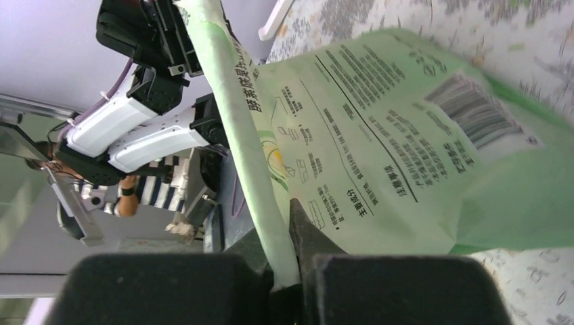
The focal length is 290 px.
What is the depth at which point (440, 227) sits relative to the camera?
0.168 m

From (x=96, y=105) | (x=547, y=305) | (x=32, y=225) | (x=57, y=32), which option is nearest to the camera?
(x=547, y=305)

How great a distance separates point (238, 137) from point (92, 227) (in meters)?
0.760

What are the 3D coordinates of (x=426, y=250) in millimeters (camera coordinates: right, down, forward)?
(76, 47, 162)

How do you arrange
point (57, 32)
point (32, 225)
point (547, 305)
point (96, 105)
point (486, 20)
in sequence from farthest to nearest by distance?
point (32, 225) > point (57, 32) > point (96, 105) > point (486, 20) > point (547, 305)

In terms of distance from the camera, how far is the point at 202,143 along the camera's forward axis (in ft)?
1.704

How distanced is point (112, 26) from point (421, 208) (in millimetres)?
377

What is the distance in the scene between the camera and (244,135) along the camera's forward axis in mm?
95

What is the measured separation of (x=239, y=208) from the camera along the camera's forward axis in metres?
0.674

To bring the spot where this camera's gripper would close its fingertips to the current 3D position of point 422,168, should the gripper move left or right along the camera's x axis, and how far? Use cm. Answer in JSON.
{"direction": "right", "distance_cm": 8.4}

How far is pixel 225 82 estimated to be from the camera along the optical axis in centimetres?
10.2

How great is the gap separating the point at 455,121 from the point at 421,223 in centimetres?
7.7

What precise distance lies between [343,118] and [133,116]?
370 mm

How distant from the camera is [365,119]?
0.713 feet

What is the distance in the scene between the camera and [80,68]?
68.9cm

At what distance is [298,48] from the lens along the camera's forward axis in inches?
22.02

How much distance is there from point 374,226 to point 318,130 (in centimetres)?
8.5

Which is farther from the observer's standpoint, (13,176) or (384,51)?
(13,176)

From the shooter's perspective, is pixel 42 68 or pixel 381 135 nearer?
pixel 381 135

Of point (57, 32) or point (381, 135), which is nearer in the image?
point (381, 135)

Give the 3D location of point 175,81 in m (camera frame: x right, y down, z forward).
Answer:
(-0.158, -0.117, 0.404)

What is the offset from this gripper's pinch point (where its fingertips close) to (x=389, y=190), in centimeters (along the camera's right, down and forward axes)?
(6.3, -0.3, 3.2)

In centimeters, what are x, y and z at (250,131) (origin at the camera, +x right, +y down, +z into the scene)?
(-1.3, -1.1, 9.6)

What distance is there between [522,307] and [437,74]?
0.542ft

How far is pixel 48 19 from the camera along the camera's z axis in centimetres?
60.9

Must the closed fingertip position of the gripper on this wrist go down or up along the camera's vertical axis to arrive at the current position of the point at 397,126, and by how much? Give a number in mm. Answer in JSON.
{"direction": "up", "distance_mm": 46}

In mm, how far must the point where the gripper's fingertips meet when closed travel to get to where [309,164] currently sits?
60
